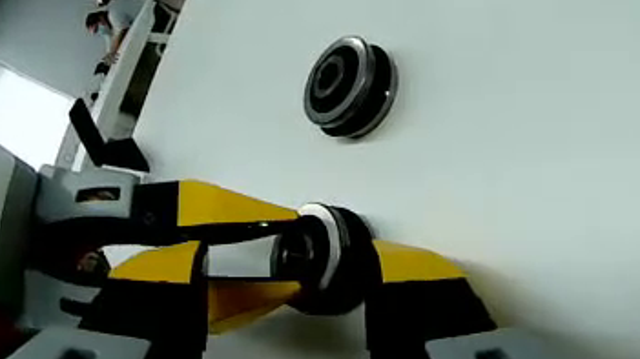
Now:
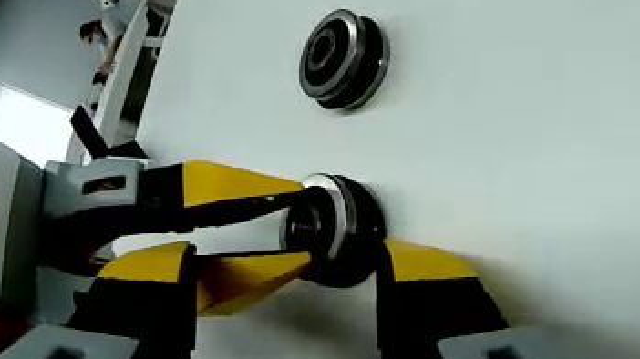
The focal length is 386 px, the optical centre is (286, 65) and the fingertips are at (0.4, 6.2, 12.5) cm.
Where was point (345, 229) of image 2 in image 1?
[338, 261]
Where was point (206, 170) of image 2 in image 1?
[202, 190]
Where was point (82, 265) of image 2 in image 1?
[72, 271]
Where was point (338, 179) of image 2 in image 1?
[334, 210]
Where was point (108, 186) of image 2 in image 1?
[102, 196]
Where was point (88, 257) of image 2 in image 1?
[76, 264]
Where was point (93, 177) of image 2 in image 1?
[88, 186]
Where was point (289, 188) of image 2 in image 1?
[284, 216]
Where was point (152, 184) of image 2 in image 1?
[146, 200]
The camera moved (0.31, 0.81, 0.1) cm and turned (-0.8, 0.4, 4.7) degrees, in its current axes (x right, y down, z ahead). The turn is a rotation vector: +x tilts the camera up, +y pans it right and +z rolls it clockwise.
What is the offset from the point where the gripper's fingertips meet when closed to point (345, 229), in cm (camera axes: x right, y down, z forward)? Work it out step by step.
Same point in image 1: (338, 261)
Lens distortion: too large to triangulate
Depth by eye ≈ 12.0 cm
Right of the camera ≈ 2.0 cm
Down from the camera ≈ 5.5 cm
From the fingertips = (right, down, depth) − fingertips = (2.0, 5.5, 12.0) − (0.4, 6.2, 12.5) = (1.6, -0.7, -0.5) cm
Would closing now pinch that exact spot? yes
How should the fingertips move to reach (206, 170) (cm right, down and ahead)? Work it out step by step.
Same point in image 1: (202, 190)
Lens distortion: too large to triangulate
Depth by eye ≈ 14.5 cm
Right of the camera ≈ -3.1 cm
Down from the camera ≈ 4.1 cm
From the fingertips = (right, down, depth) − fingertips = (-3.1, 4.1, 14.5) − (0.4, 6.2, 12.5) = (-3.5, -2.1, 2.0) cm
Would closing now pinch that exact spot? no
